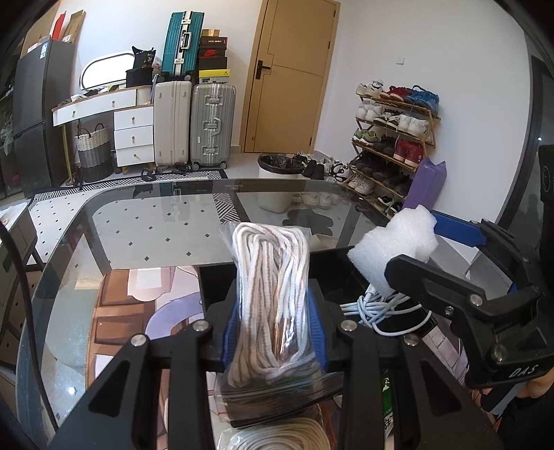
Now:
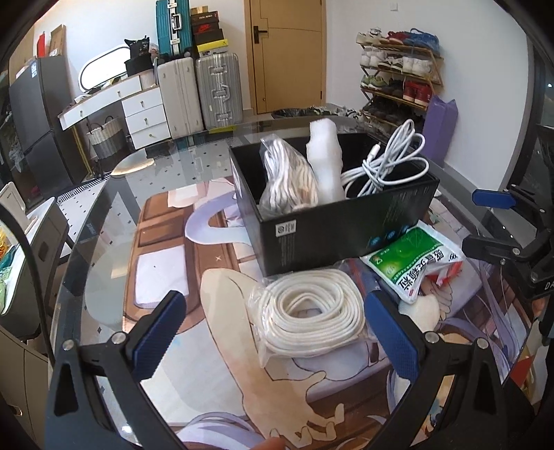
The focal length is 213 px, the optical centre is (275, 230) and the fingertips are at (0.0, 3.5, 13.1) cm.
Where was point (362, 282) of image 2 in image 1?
[331, 425]
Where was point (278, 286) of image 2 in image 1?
[246, 440]
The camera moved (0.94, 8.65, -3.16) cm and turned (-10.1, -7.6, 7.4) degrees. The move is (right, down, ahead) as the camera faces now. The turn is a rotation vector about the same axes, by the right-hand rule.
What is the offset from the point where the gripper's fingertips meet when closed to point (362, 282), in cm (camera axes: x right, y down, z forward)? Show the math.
Same point in image 1: (331, 425)
Lens distortion: too large to triangulate
Estimated depth ≈ 16.2 cm
Right of the camera ≈ 7.1 cm
Down from the camera ≈ 4.3 cm
From the fingertips = (right, down, depth) − fingertips = (7.1, 4.3, 16.2) − (0.0, 3.5, 13.1) = (7.1, 0.8, 3.1) cm
Between the fingers? no
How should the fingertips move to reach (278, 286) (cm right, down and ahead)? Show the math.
Same point in image 1: (246, 440)
Lens distortion: too large to triangulate
Estimated depth ≈ 14.3 cm
Right of the camera = (x − centre x) × depth / focal length = (278 − 275) × 14.3 / 213 = 0.2 cm
Down from the camera = (y − centre y) × depth / focal length = (286 − 230) × 14.3 / 213 = 3.8 cm
From the fingertips = (right, down, depth) − fingertips = (0.2, 3.8, 14.3) − (0.0, 3.5, 13.1) = (0.2, 0.3, 1.2) cm
Between the fingers? maybe
